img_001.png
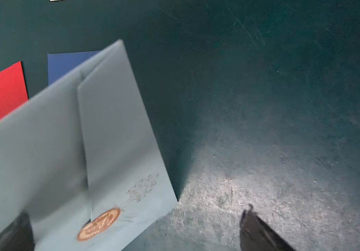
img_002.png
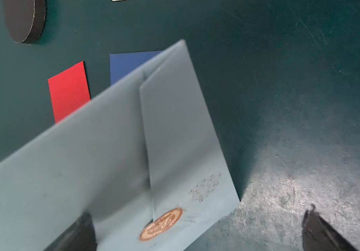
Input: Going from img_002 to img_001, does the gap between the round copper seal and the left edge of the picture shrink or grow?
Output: shrink
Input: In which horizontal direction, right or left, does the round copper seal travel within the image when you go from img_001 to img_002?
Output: right
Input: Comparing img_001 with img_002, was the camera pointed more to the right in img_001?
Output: yes
